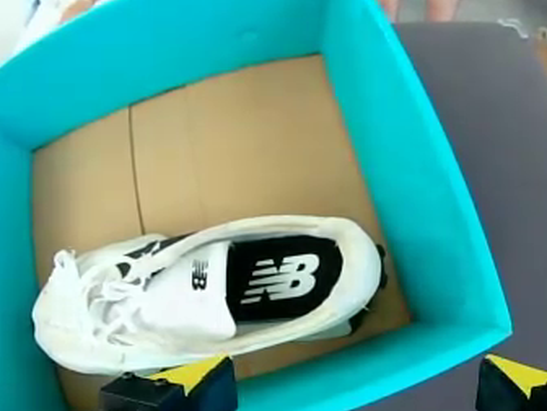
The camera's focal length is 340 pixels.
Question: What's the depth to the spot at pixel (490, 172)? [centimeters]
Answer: 30.7 centimeters

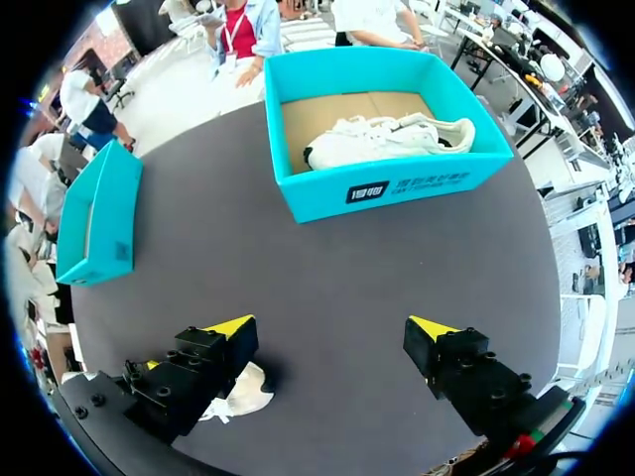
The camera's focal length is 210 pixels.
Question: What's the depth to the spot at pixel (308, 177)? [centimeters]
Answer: 20.4 centimeters

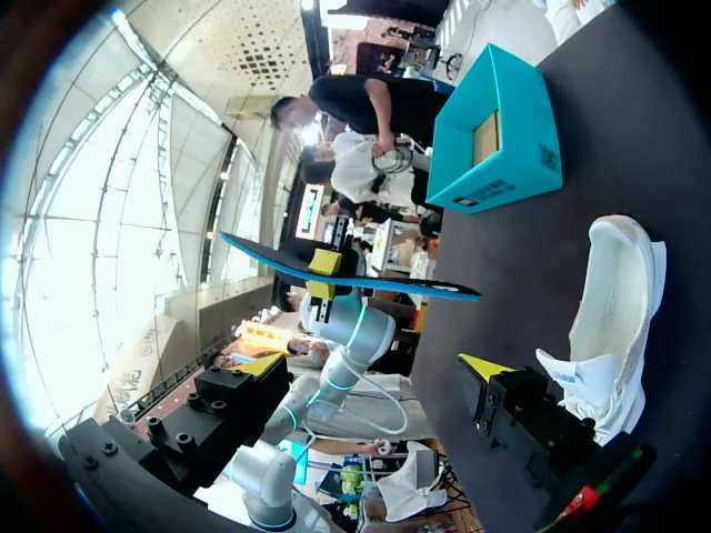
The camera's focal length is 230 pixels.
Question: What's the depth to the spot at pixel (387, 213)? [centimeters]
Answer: 312.1 centimeters

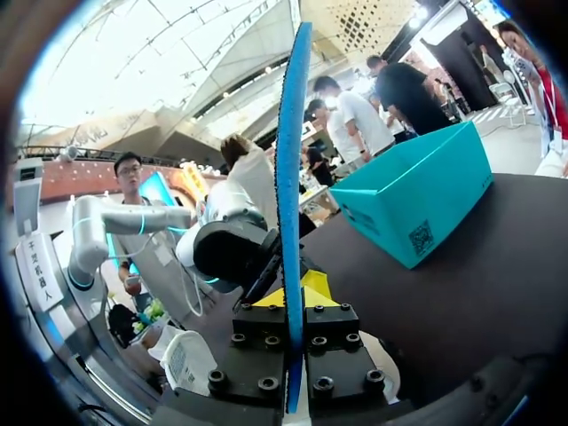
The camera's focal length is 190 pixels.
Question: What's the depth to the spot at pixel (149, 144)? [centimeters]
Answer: 395.3 centimeters

